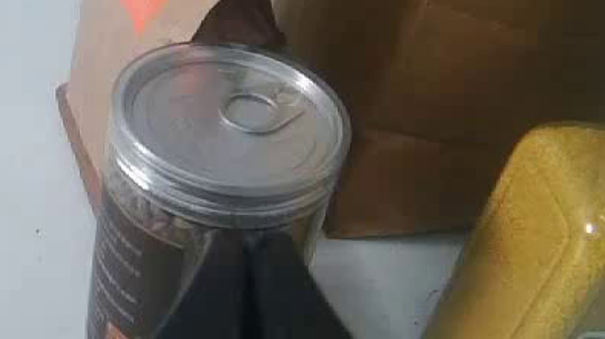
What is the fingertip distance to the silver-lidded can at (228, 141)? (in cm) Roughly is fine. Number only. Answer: 10
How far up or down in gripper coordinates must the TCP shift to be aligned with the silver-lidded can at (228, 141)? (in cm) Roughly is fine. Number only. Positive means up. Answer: -2
